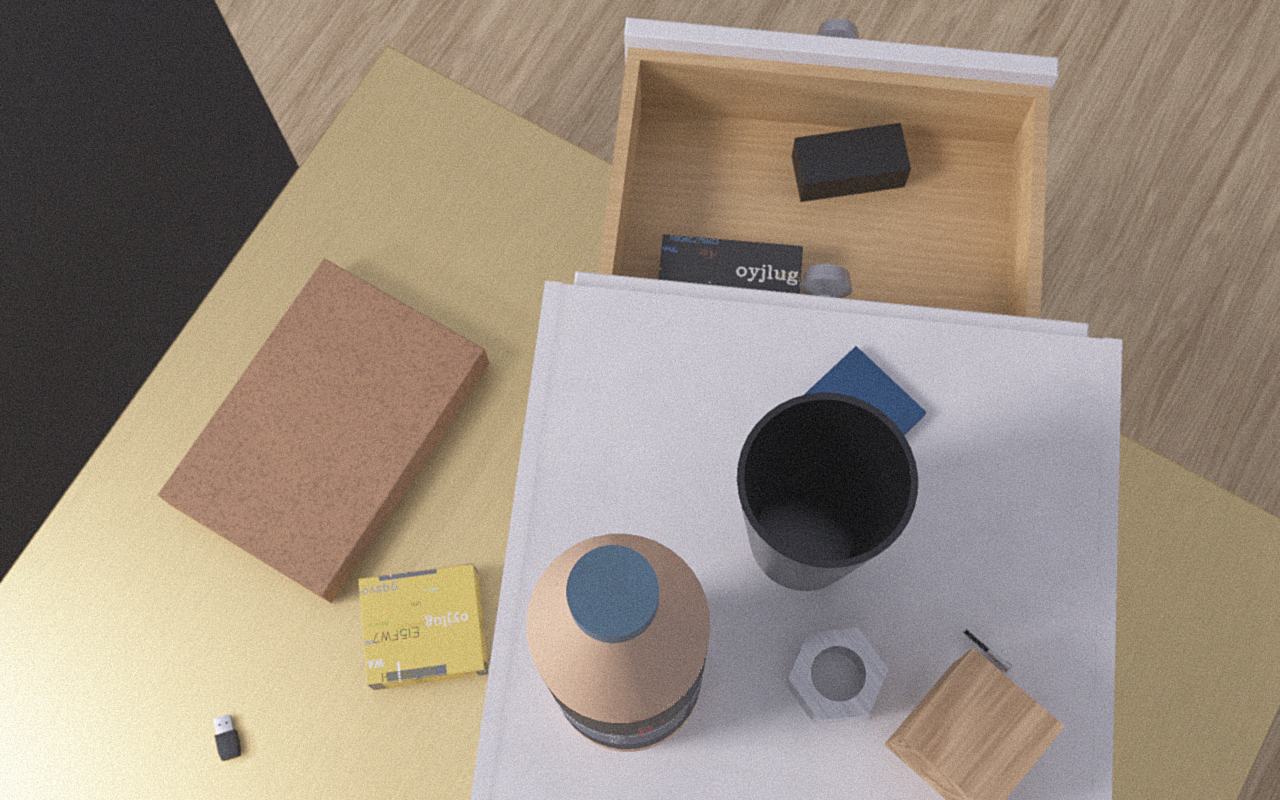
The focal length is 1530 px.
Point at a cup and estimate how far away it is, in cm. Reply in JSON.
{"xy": [824, 488], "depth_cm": 71.1}
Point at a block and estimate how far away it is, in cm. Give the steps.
Position in the image: (850, 162)
Endpoints: (794, 170), (907, 154)
Apparent size = √((907 - 794)² + (170 - 154)²) = 114 px
Physical size ≈ 7.0 cm
Depth = focal length × physical size / apparent size = 1530 × 7.0 / 114 = 93.9 cm
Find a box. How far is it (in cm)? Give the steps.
Position in the image: (422, 627)
Endpoints: (363, 634), (482, 618)
Apparent size = √((482 - 363)² + (634 - 618)²) = 120 px
Physical size ≈ 8.8 cm
Depth = focal length × physical size / apparent size = 1530 × 8.8 / 120 = 112.2 cm
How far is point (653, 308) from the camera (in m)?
0.749
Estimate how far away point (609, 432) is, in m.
0.731
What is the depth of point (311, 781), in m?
1.118
